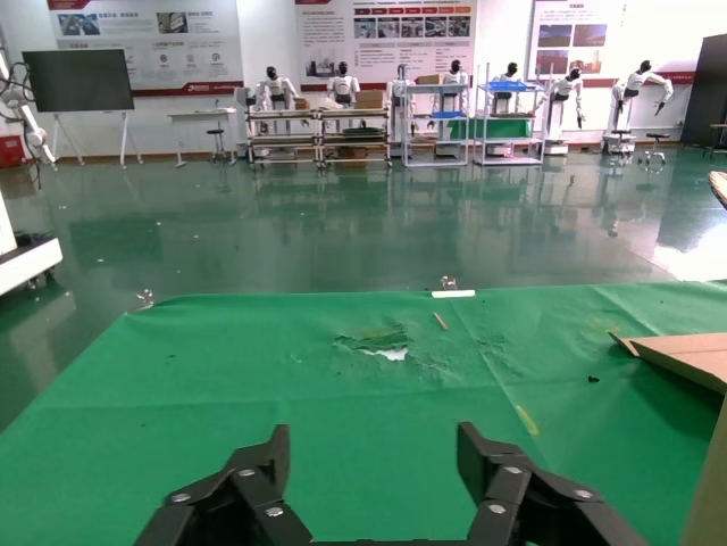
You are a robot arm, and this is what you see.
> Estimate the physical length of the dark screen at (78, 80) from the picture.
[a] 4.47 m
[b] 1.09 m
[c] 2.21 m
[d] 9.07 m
b
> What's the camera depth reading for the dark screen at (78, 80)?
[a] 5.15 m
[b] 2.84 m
a
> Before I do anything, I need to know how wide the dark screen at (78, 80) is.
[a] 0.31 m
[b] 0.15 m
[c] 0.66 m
c
